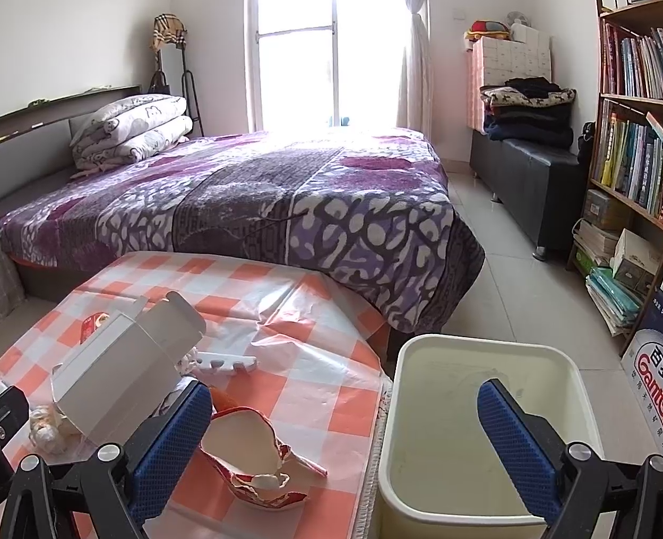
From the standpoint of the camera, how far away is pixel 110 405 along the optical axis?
205mm

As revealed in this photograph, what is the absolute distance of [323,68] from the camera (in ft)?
7.490

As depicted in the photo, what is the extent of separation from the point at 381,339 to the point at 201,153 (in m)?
1.199

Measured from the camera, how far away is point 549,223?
3.204ft

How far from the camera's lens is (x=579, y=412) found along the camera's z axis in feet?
0.835

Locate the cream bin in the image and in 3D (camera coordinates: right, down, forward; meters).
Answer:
[485, 518], at (0.115, 0.186, 0.173)

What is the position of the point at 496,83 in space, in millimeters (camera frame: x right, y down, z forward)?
(944, -1116, 1521)

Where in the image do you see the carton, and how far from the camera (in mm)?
(129, 372), 227 mm

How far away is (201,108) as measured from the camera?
2502 mm

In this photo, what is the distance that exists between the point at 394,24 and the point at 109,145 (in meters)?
2.126

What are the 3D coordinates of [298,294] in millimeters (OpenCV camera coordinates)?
(-48, 36, 468)

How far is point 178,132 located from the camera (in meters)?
1.808

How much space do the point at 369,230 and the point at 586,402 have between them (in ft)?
1.336

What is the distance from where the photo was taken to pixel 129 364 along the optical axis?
9.08 inches

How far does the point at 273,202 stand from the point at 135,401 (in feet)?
1.413

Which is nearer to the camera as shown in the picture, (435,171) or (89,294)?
(89,294)

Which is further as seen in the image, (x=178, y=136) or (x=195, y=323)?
(x=178, y=136)

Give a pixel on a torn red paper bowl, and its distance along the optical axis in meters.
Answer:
(257,452), 0.185 meters

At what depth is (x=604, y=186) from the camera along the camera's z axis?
0.754 m

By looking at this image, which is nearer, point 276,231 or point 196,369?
point 196,369

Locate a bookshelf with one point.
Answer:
(639, 122)

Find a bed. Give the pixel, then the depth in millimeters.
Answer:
(267,202), 583 millimeters
